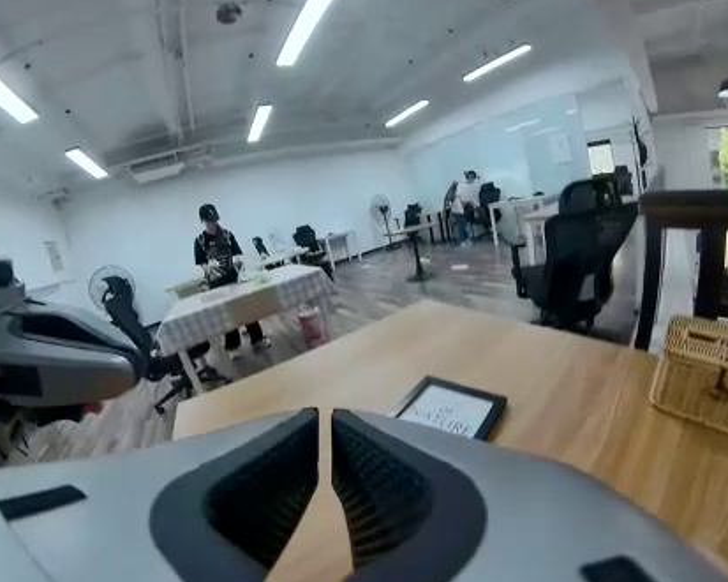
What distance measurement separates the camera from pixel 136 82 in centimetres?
203.2

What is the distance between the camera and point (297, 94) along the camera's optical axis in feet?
14.15

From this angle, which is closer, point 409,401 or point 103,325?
point 103,325

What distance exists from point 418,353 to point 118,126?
5.03 metres

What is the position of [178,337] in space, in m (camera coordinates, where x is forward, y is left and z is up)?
(1.551, 1.264, -0.334)

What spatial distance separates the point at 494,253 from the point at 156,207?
21.320ft

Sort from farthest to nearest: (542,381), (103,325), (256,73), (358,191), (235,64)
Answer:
(358,191)
(256,73)
(235,64)
(542,381)
(103,325)

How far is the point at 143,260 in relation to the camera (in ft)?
13.68

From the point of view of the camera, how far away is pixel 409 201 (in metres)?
7.24

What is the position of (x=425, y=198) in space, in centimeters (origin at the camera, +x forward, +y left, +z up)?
(684.5, -166.8, 243.2)

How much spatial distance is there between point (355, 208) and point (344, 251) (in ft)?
3.64

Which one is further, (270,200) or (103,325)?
(270,200)

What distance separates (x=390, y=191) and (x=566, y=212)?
6.28 m

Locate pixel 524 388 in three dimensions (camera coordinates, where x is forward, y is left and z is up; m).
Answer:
(0.437, -0.290, -0.173)

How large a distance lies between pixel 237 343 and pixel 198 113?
4123 mm

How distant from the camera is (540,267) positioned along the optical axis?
1791 millimetres

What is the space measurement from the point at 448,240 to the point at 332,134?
3750 millimetres

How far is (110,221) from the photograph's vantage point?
370.0 centimetres

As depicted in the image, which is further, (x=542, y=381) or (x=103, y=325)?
(x=542, y=381)

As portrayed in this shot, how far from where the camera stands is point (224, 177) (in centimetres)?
482.4

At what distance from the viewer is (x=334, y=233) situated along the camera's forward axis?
6377mm

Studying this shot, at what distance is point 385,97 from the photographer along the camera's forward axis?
18.202ft

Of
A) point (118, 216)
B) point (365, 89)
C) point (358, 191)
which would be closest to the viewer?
point (118, 216)
